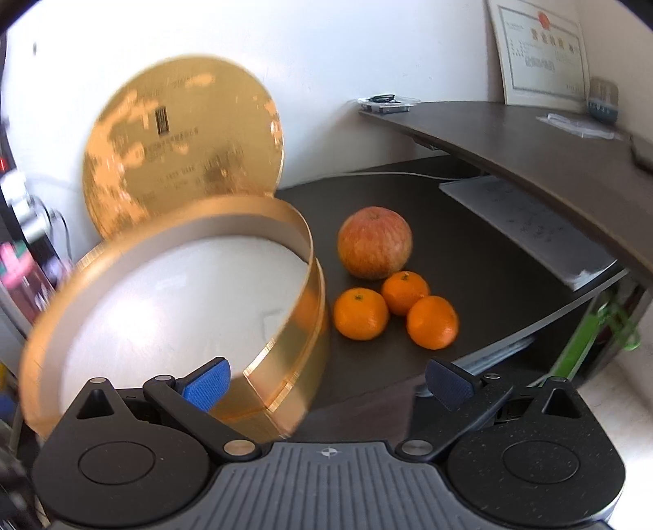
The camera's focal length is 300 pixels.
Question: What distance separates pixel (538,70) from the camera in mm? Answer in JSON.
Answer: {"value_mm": 472}

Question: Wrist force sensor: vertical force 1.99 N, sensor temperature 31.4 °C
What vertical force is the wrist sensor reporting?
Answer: The wrist sensor reports a vertical force of 1.99 N.

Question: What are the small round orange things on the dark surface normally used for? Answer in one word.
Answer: Eating

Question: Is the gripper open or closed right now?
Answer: The gripper is open, with a wide gap between its fingers.

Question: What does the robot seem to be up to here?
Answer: It seems to be getting ready to pick up fruit from the desk, perhaps to put it in the round gold box.

